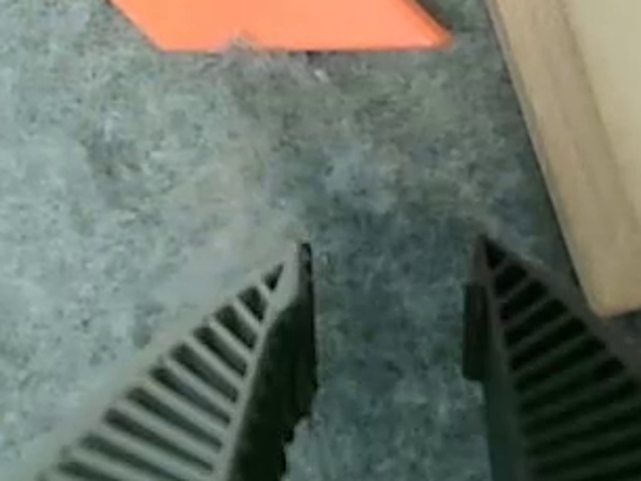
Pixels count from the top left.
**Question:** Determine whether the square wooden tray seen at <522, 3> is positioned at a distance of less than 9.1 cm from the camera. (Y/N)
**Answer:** N

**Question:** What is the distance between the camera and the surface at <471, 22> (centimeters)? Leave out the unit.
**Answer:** 14.7

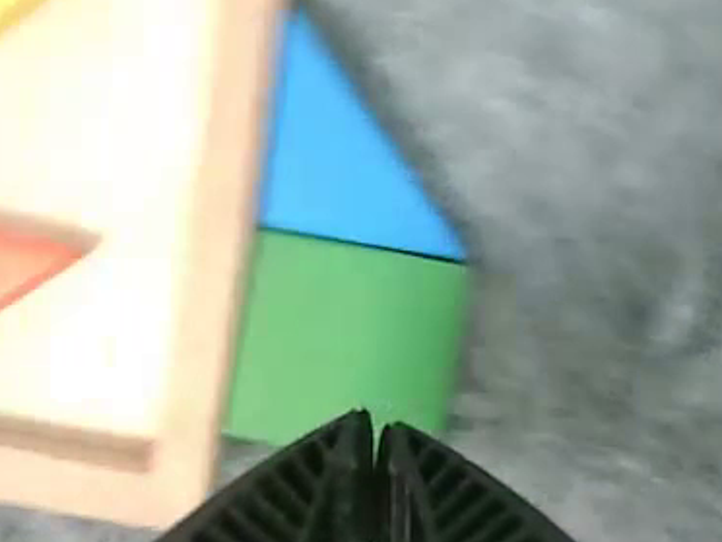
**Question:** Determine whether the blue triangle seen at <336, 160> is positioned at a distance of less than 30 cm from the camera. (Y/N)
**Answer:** Y

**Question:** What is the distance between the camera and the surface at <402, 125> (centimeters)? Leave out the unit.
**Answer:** 15.1

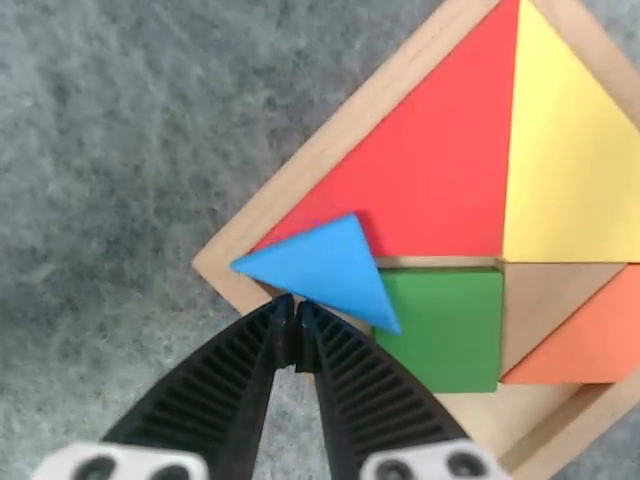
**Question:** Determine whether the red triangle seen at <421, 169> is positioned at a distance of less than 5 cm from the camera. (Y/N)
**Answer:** N

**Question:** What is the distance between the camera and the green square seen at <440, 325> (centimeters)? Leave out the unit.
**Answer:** 12.7

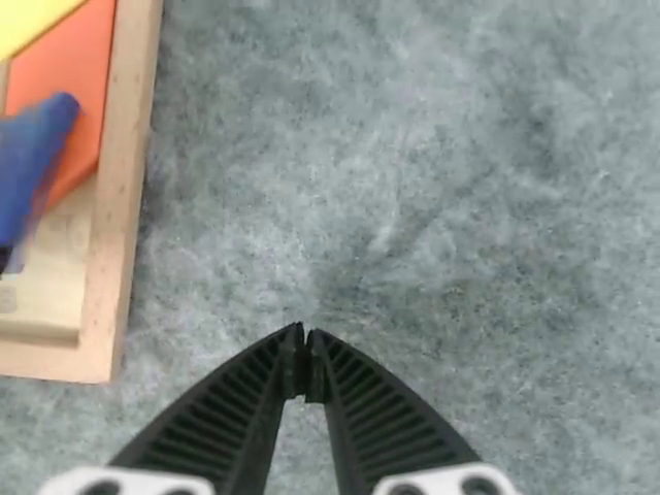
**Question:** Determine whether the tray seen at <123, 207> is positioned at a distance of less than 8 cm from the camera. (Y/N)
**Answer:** N

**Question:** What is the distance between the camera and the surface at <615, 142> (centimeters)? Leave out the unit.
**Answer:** 14.4

